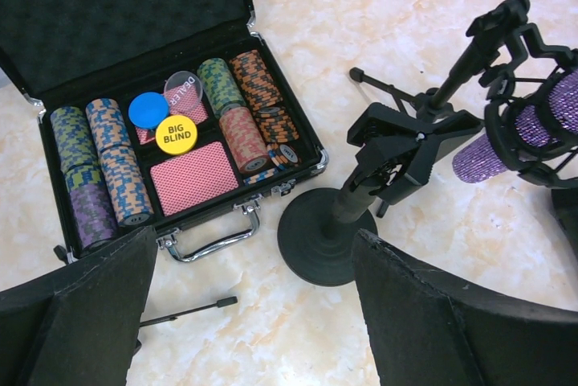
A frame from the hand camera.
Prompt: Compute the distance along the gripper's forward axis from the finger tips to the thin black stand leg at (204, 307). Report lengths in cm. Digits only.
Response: 6.0

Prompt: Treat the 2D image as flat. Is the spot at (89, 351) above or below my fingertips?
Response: below

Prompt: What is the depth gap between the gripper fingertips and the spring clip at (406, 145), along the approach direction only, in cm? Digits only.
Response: 5.4

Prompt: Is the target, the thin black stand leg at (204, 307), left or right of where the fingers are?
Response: left

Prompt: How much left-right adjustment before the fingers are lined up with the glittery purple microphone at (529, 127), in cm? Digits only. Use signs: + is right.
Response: 18.1

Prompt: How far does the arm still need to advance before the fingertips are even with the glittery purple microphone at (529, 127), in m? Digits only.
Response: 0.095

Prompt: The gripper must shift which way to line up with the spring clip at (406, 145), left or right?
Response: right

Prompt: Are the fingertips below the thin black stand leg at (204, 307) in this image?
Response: no

